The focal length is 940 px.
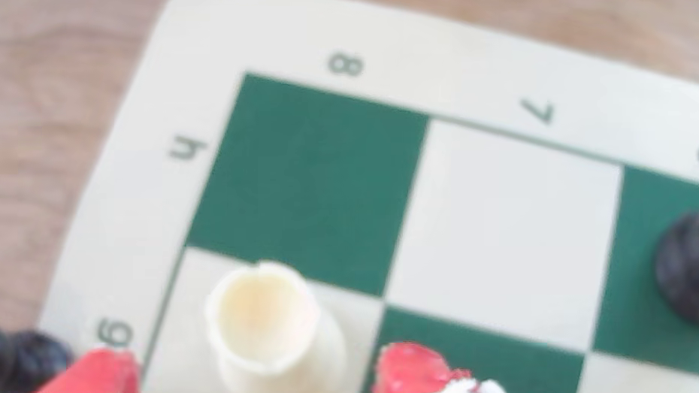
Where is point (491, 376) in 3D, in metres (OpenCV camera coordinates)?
(0.025, 0.031, 0.157)

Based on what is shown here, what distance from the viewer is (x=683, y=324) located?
158 millimetres

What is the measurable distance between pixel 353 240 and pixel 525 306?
0.03m

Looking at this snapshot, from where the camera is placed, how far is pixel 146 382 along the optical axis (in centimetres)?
15.8

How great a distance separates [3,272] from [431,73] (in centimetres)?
9.1

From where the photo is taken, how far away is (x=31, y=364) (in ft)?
0.48

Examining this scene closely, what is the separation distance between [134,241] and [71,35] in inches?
1.95

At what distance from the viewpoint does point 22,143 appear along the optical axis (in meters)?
0.18

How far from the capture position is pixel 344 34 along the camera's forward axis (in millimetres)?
183

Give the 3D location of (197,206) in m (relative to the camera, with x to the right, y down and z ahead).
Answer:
(-0.028, 0.002, 0.170)

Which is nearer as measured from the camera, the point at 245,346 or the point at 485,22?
the point at 245,346

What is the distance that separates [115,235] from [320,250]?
0.04 m

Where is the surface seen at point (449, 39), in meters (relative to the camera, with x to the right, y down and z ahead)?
(0.020, -0.031, 0.181)

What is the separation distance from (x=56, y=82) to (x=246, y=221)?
0.05 metres

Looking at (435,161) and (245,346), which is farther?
(435,161)

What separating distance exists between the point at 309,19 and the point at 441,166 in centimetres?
4.1

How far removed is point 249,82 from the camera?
179 mm

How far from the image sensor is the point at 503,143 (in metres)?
0.17

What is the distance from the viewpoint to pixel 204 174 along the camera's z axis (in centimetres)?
17.2

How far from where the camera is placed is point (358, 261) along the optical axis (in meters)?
0.17
